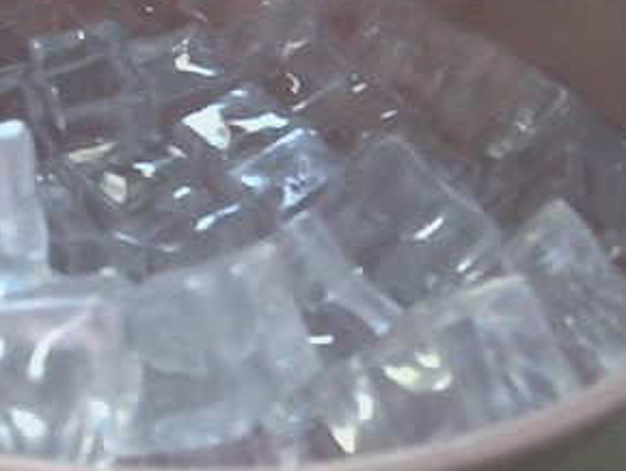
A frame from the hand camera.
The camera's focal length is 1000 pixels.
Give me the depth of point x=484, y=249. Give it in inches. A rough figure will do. Estimated at 7 in.
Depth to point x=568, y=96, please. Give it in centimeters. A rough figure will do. It's 20 cm away.
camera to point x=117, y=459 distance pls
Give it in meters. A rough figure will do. That's 0.14 m.
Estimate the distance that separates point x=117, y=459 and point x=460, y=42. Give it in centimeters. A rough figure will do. About 12 cm, straight-line.
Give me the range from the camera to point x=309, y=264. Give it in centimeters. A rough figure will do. Approximately 17 cm.
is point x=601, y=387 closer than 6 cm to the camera no
